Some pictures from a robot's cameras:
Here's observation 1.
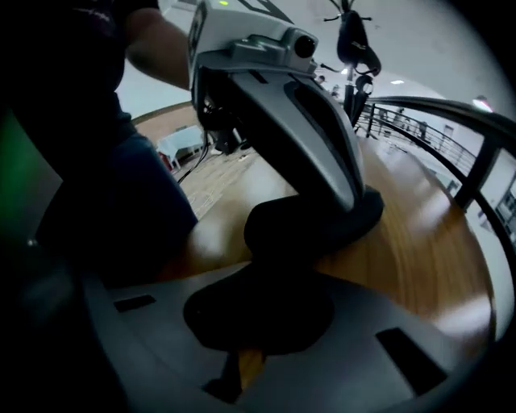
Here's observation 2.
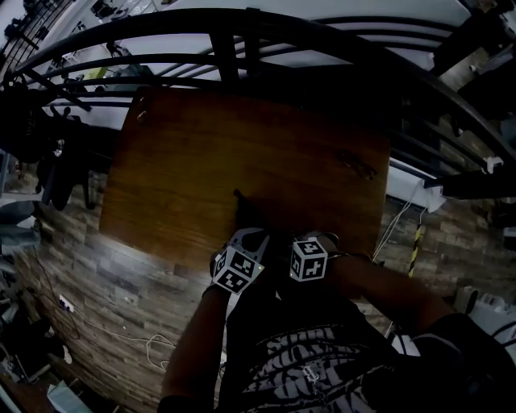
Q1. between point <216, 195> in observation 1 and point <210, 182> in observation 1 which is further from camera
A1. The more distant is point <210, 182> in observation 1.

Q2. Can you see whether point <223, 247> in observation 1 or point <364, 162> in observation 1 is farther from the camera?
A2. That would be point <364, 162> in observation 1.

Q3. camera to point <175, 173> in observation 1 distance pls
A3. I'd estimate 2.36 m.

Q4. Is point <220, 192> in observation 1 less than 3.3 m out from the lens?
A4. yes

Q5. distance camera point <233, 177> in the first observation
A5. Approximately 1.82 m.

